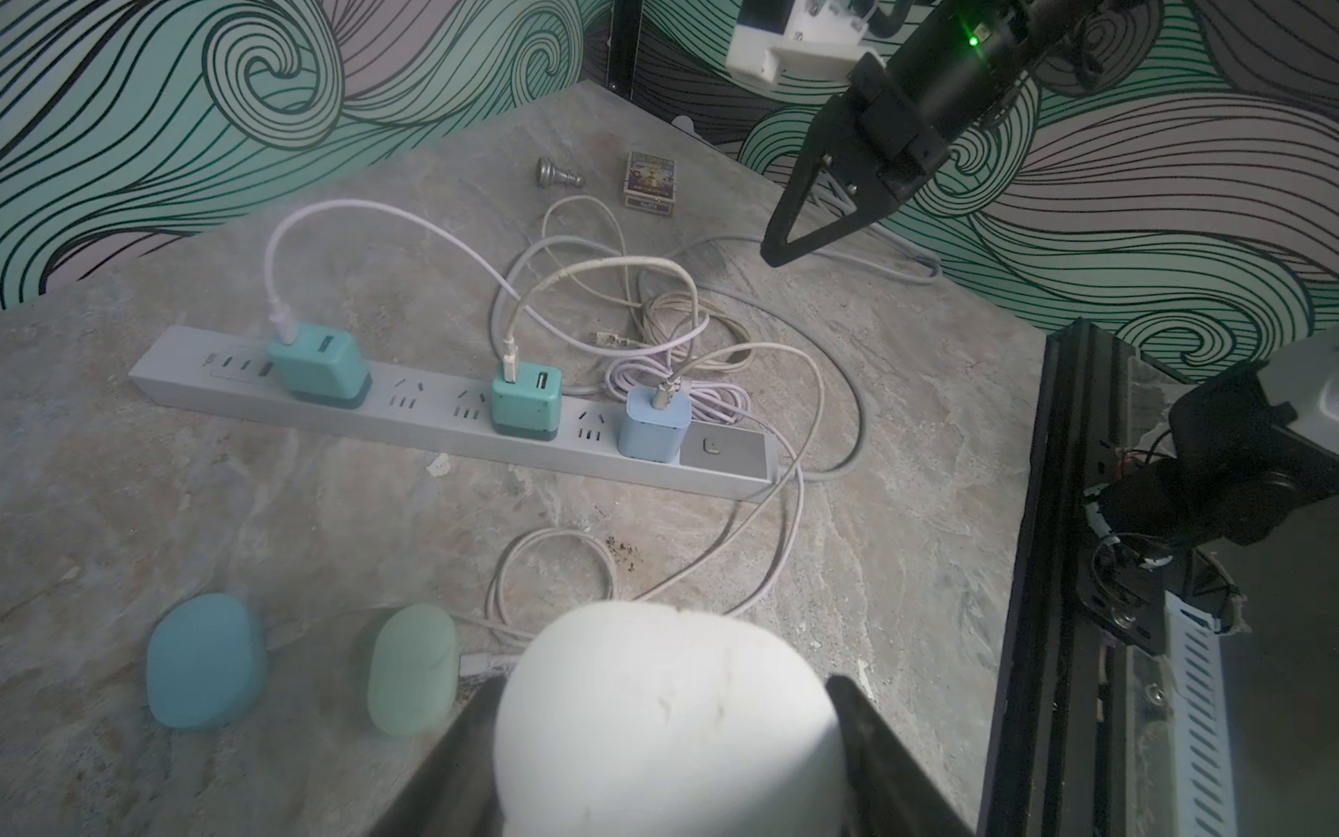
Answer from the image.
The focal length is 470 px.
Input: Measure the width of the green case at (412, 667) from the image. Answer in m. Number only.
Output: 0.045
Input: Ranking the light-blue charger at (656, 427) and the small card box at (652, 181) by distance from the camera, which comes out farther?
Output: small card box
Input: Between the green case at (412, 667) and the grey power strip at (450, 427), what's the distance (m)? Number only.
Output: 0.137
